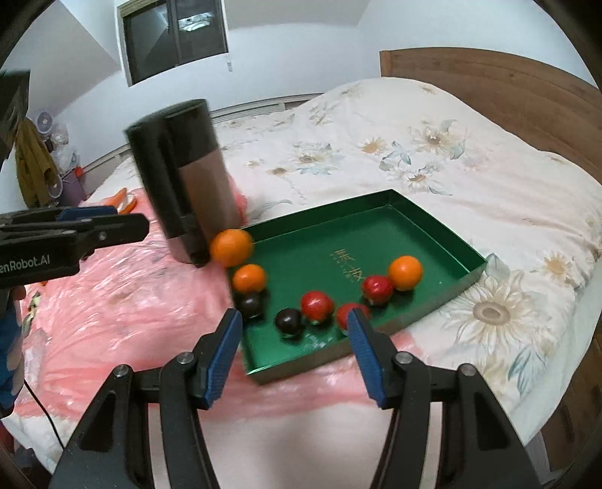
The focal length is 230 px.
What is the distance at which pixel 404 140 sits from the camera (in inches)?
21.62

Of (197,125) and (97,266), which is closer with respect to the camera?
(197,125)

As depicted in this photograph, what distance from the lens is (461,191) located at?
38.4 cm

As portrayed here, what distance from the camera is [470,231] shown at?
301 millimetres

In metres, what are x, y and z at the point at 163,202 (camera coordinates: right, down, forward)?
(-0.145, -0.055, 0.222)

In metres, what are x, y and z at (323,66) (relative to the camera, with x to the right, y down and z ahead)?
(0.255, -1.636, 1.550)

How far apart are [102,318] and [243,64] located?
203.9cm

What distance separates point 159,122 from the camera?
7.59 inches

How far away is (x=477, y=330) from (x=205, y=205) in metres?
0.377

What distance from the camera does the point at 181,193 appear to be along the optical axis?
27.3 centimetres

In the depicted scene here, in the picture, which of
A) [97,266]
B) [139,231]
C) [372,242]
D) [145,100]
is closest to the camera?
[139,231]

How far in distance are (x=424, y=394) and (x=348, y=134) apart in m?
0.756

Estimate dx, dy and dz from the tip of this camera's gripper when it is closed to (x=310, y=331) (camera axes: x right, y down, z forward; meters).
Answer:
(0.015, 0.044, 0.097)

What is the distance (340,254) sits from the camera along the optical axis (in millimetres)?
312

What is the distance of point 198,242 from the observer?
324 millimetres

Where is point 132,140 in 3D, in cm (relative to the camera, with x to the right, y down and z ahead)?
(-16.3, -11.2, 17.1)

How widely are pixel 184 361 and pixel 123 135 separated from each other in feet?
7.796

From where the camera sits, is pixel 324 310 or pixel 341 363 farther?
pixel 324 310

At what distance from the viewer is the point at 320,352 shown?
181 millimetres

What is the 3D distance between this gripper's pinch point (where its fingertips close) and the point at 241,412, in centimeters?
10.8

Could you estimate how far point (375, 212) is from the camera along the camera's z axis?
0.381m

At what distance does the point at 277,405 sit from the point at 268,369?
33mm

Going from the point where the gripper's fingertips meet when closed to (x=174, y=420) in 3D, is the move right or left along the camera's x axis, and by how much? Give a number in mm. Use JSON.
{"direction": "left", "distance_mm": 32}

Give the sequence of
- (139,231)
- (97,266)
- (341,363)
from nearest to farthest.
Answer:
(139,231)
(341,363)
(97,266)

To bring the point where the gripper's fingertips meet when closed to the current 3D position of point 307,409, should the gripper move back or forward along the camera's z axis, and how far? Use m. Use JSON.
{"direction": "forward", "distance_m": 0.027}

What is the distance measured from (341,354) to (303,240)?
7.38 inches

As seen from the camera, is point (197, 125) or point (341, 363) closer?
point (341, 363)
